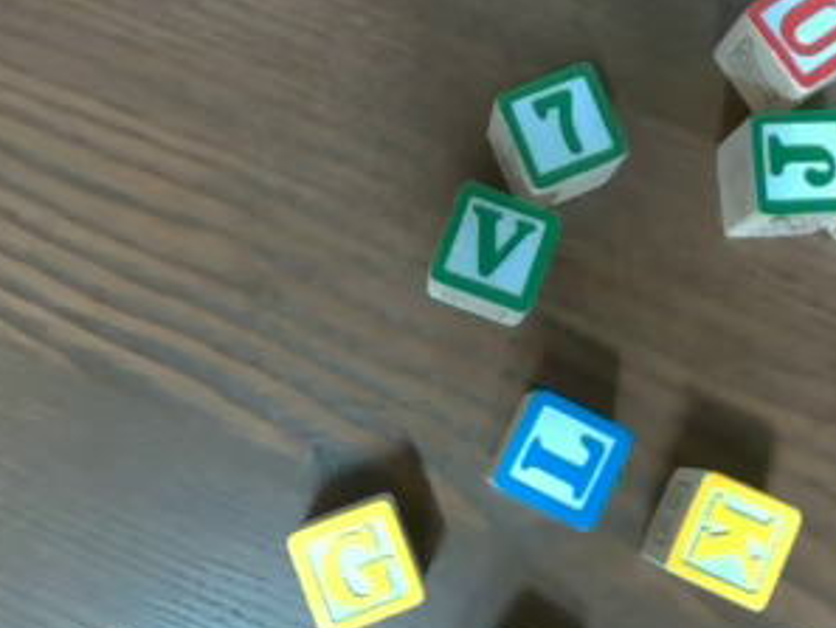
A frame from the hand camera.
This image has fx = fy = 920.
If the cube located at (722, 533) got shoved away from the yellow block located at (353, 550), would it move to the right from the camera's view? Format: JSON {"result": "yes"}
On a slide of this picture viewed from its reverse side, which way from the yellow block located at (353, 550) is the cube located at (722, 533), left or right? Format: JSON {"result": "left"}
